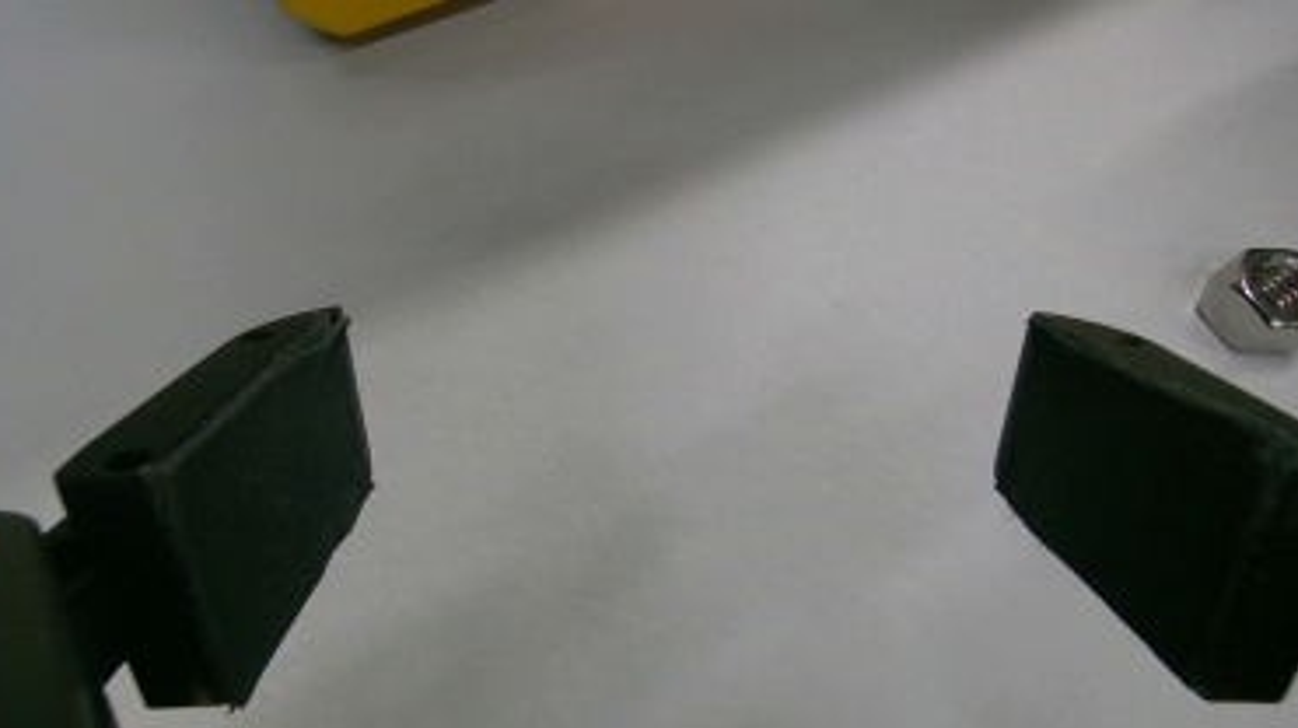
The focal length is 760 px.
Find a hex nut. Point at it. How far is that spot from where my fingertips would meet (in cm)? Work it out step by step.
Where the fingertips would meet: pixel (673, 387), depth: about 10.8 cm
Hex nut: pixel (1271, 295), depth: about 16.3 cm
Ahead = object depth - fingertip depth = 16.3 - 10.8 = 5.5 cm
Right of the fingertips: about 13.2 cm
Down from the fingertips: about -2.2 cm
Straight-line distance = sqrt(ahead^2 + right^2 + down^2) = sqrt(5.5^2 + 13.2^2 + (-2.2)^2) = 14.5 cm
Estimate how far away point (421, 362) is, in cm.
16.4
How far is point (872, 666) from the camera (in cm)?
14.0
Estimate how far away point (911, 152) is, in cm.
19.4
